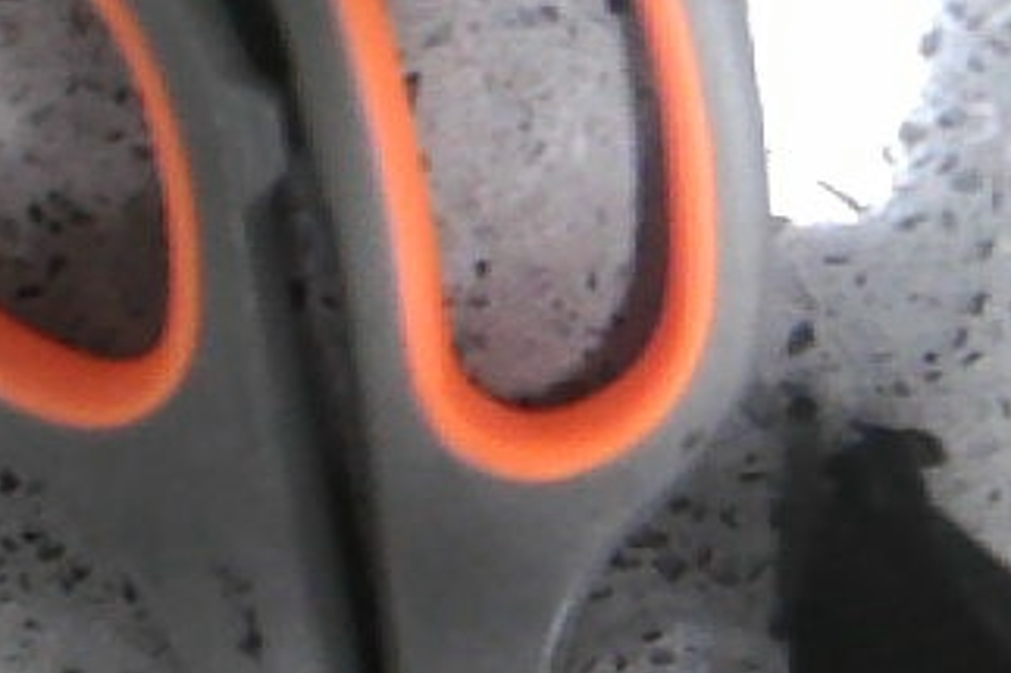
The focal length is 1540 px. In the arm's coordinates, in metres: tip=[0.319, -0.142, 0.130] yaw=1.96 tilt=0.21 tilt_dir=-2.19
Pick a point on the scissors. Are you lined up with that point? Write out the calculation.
Scissors: pixel (467, 586)
Spot straight below the gripper: (388, 573)
Gap right in the picture ≈ 0.006 m
Gap up in the picture ≈ -0.001 m
Picture right, in the arm's axes = (cos(yaw), sin(yaw)) = (cos(1.96), sin(1.96)) = (-0.379, 0.925)
Picture up, in the arm's axes = (-sin(yaw), cos(yaw)) = (-0.925, -0.379)
Move = gap right * picture right + gap up * picture up = 0.006 * (-0.379, 0.925) + (-0.001) * (-0.925, -0.379) = (-0.001, 0.006) m
New position = tip + move = (0.319, -0.142) + (-0.001, 0.006) = (0.318, -0.136) m
Distance to move = sqrt((-0.001)^2 + 0.006^2) = 0.006 m
Lined up (within 0.02 m)? 0.006 < 0.02, so yes
